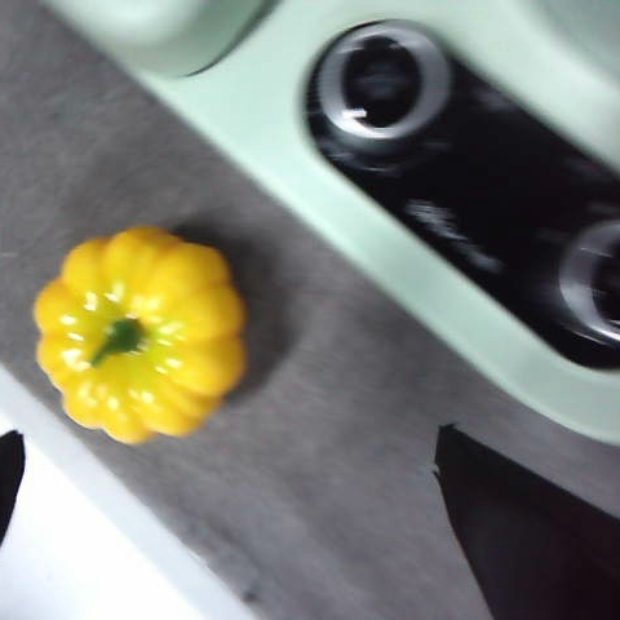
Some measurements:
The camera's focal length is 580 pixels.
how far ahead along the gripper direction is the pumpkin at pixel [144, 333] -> 8.7 centimeters
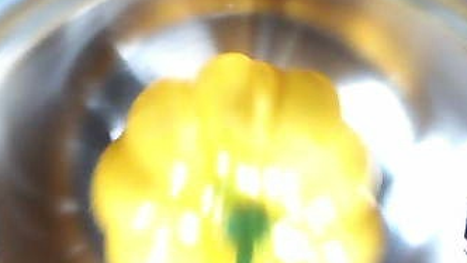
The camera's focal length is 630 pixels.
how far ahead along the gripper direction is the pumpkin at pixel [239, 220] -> 2.7 centimeters
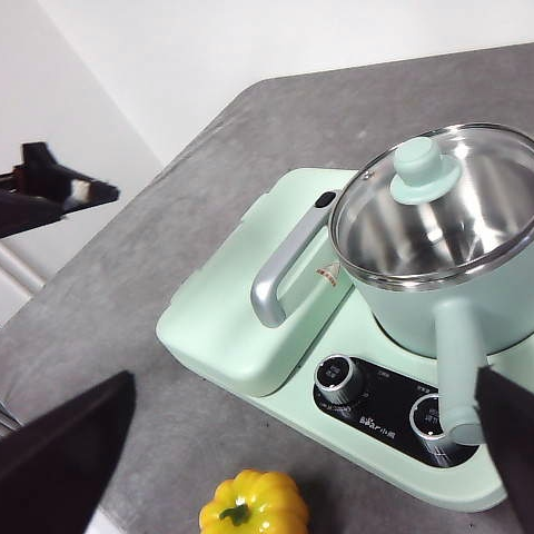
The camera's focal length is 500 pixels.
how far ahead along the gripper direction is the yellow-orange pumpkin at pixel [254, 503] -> 17.1 centimeters
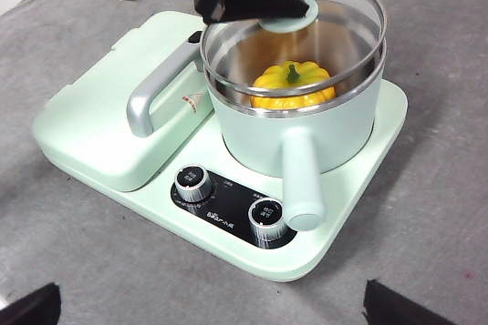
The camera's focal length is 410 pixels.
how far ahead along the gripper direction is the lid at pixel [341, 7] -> 30.5 centimeters
